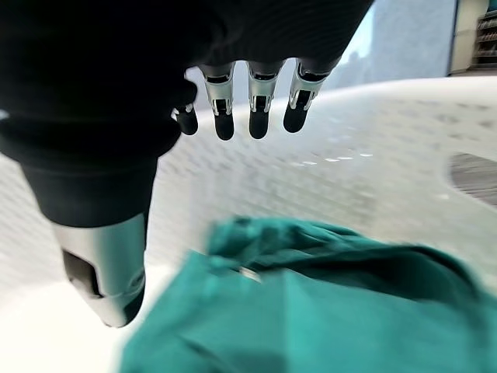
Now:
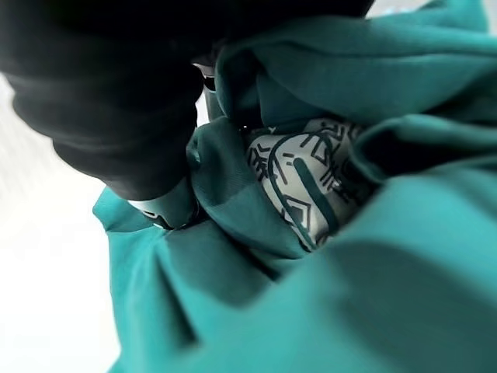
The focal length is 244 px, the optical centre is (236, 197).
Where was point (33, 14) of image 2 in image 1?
on the gripper
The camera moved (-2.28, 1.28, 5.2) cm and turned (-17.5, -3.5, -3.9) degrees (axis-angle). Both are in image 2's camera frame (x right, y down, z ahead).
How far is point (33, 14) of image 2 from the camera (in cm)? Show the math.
Match in image 1: it moves with the camera, so can't triangulate
Estimated depth ≈ 3.6 cm
